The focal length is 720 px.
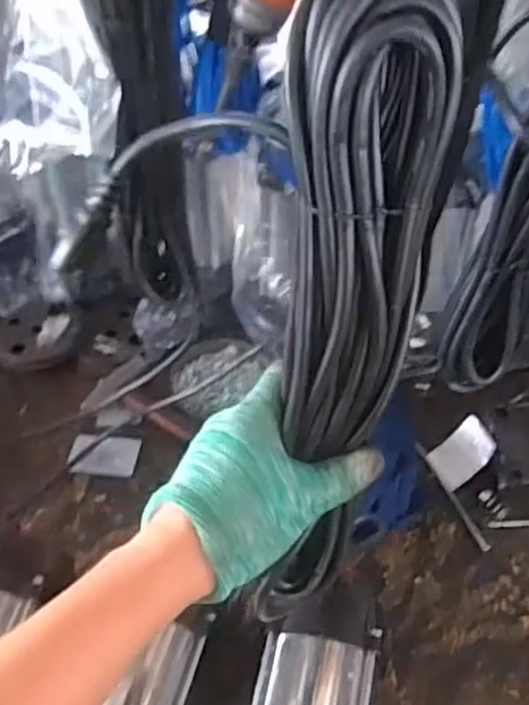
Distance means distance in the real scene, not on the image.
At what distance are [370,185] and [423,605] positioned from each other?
584 millimetres

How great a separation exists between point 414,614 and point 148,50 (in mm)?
603

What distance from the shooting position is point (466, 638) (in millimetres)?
756

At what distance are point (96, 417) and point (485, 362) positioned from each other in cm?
55.9

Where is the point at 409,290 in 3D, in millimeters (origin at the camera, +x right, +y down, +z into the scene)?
(76, -31, 375)

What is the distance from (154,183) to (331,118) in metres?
0.329

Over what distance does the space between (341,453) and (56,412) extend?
2.181ft

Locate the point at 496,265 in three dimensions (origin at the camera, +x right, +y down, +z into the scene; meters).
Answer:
(0.180, -0.066, 0.555)

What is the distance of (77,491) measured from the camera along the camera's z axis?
2.963 ft

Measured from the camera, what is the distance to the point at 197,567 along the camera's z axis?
36.9 cm

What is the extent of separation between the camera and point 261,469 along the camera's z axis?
0.382 meters

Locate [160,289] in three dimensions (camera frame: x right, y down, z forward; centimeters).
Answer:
(-9.2, -5.4, 68.1)

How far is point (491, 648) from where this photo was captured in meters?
0.744

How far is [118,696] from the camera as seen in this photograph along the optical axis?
0.624 metres

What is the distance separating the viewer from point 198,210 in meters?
1.004

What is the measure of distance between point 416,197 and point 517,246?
23.7cm

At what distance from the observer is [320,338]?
371mm

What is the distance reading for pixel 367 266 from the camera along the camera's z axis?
1.152 ft
